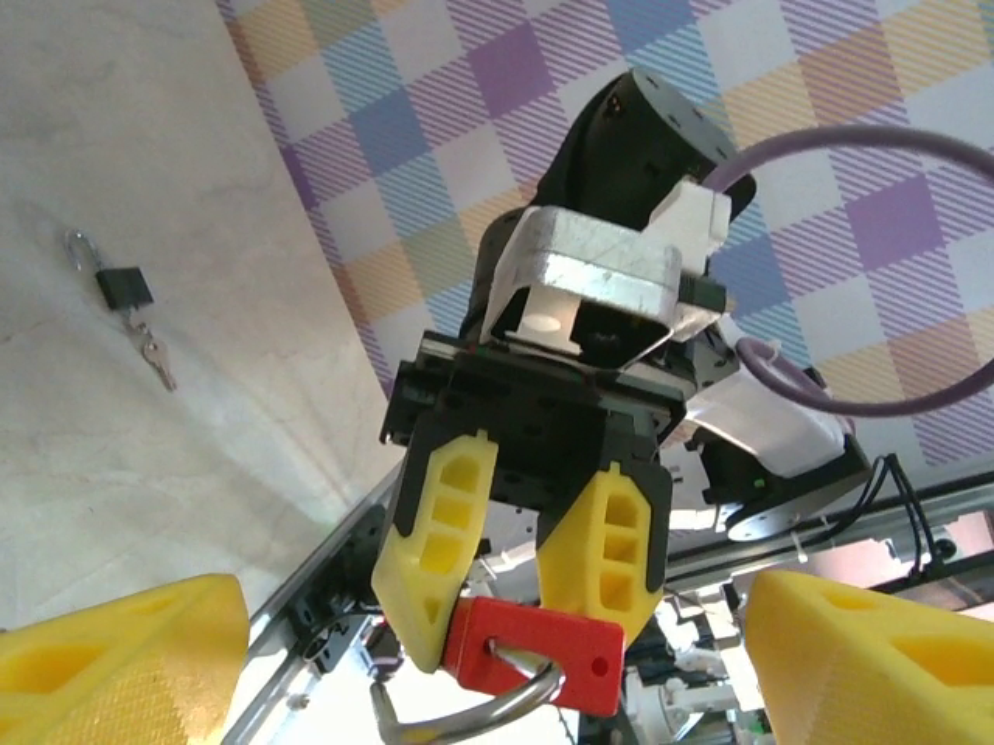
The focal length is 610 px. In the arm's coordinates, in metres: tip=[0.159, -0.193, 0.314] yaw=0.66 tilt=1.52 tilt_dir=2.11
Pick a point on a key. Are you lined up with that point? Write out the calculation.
Key: pixel (156, 360)
Going straight down, the gripper lands: left of the picture
Error right in the picture ≈ 0.034 m
Error up in the picture ≈ 0.322 m
Picture right, in the arm's axes = (cos(yaw), sin(yaw)) = (cos(0.66), sin(0.66)) = (0.790, 0.613)
Picture up, in the arm's axes = (-sin(yaw), cos(yaw)) = (-0.613, 0.790)
Move = error right * picture right + error up * picture up = 0.034 * (0.790, 0.613) + 0.322 * (-0.613, 0.790) = (-0.171, 0.275) m
Goal = tip + move = (0.159, -0.193) + (-0.171, 0.275) = (-0.012, 0.082) m
Distance to move = sqrt((-0.171)^2 + 0.275^2) = 0.324 m
Lined up (within 0.02 m)? 0.324 >= 0.02, so no
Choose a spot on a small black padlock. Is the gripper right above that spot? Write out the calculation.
Small black padlock: pixel (125, 287)
Going straight down, the gripper lands: left of the picture
Error right in the picture ≈ -0.019 m (measured in the arm's xy plane; from this camera angle, the point appears right of the landing spot)
Error up in the picture ≈ 0.339 m
Picture right, in the arm's axes = (cos(yaw), sin(yaw)) = (cos(0.66), sin(0.66)) = (0.790, 0.613)
Picture up, in the arm's axes = (-sin(yaw), cos(yaw)) = (-0.613, 0.790)
Move = error right * picture right + error up * picture up = -0.019 * (0.790, 0.613) + 0.339 * (-0.613, 0.790) = (-0.223, 0.256) m
Goal = tip + move = (0.159, -0.193) + (-0.223, 0.256) = (-0.064, 0.063) m
Distance to move = sqrt((-0.223)^2 + 0.256^2) = 0.340 m
Lined up (within 0.02 m)? 0.340 >= 0.02, so no
